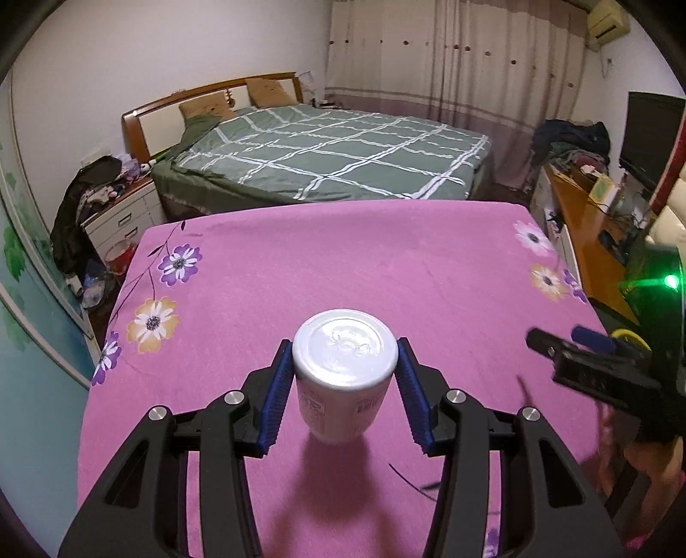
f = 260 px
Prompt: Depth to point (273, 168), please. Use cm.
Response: 100.8

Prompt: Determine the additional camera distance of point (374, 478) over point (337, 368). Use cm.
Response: 5.4

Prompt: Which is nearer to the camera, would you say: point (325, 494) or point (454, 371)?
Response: point (325, 494)

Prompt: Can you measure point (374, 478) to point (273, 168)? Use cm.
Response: 110.4

